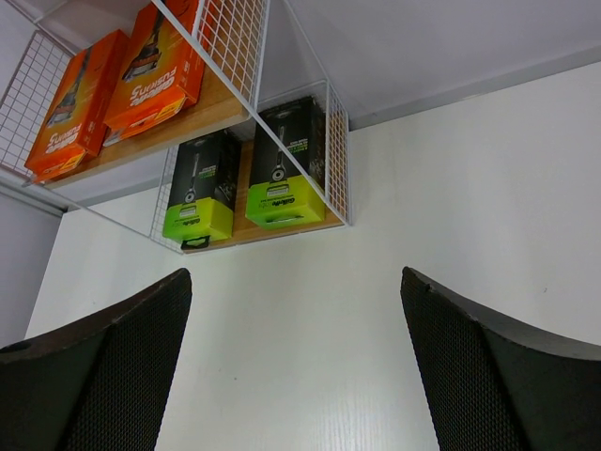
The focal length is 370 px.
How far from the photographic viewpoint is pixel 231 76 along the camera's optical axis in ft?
0.98

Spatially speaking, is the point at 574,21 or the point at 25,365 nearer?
the point at 25,365

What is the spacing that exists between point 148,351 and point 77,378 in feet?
0.11

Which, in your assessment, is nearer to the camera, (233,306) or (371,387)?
(371,387)

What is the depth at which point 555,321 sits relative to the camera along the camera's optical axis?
1.183ft

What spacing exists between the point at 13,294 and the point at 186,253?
475mm

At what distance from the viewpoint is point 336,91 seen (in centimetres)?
54.1

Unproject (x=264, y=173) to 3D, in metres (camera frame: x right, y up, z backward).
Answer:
(-0.049, 0.075, -0.523)

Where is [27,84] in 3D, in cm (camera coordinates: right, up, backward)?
(-39.6, 20.8, -53.0)

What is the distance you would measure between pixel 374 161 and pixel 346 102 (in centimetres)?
10.5

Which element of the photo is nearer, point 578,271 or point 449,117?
point 578,271

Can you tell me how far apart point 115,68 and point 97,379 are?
17.20 inches

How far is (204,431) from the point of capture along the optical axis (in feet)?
1.60

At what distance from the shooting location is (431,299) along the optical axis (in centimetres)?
11.5

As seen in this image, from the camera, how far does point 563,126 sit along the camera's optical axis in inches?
16.88

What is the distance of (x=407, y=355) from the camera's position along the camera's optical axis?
410mm

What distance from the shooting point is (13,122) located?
0.60m
